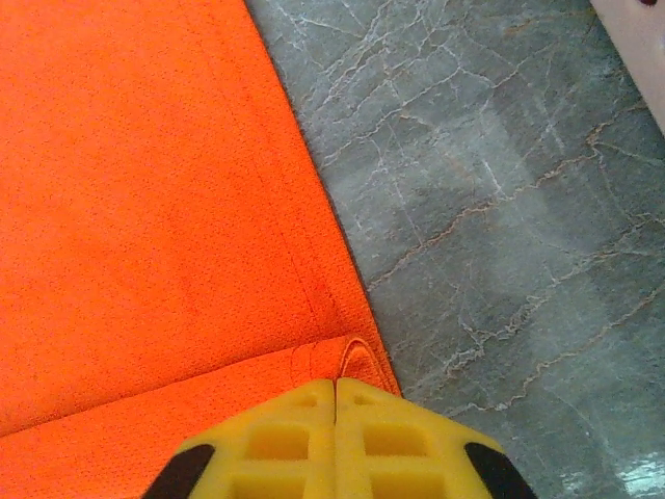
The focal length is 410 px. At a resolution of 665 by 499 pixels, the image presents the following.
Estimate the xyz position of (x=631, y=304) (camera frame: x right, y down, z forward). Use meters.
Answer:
(0.076, 0.015, 0.104)

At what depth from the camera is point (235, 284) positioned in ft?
0.420

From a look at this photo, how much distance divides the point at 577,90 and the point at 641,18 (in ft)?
0.072

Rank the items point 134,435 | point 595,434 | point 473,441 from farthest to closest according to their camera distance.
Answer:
point 134,435 → point 595,434 → point 473,441

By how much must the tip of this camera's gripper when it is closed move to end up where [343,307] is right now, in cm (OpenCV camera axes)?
(0.2, -1.7, 2.6)

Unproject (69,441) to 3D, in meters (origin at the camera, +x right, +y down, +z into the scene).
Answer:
(-0.093, 0.068, 0.140)

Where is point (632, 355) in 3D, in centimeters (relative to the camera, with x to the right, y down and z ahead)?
(7.6, 2.8, 10.4)

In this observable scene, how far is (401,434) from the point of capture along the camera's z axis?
7.1 cm

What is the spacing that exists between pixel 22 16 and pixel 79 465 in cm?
15.7

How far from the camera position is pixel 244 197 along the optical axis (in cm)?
12.6

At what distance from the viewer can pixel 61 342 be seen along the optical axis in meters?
0.146

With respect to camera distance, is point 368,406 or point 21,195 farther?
point 21,195

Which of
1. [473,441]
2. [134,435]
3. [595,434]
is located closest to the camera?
[473,441]

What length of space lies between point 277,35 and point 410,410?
0.359ft

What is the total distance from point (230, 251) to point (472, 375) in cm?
8.1

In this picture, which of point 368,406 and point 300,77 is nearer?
point 368,406

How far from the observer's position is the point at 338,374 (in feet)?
0.356

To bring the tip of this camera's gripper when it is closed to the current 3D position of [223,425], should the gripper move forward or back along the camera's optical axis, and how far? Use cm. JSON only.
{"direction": "back", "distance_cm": 2.3}

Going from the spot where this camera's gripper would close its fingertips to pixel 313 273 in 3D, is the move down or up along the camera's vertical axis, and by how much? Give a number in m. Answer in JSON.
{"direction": "up", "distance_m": 0.027}

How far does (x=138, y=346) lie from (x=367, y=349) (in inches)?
3.16

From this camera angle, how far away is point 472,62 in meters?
0.109

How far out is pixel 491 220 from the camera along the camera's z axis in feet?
0.363

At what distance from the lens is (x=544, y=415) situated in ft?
0.360

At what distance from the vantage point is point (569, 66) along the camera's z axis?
0.104 metres

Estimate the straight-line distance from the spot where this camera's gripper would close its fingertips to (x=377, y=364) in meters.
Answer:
0.024

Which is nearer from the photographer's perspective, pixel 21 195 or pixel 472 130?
pixel 472 130

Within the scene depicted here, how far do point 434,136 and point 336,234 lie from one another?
0.039 meters
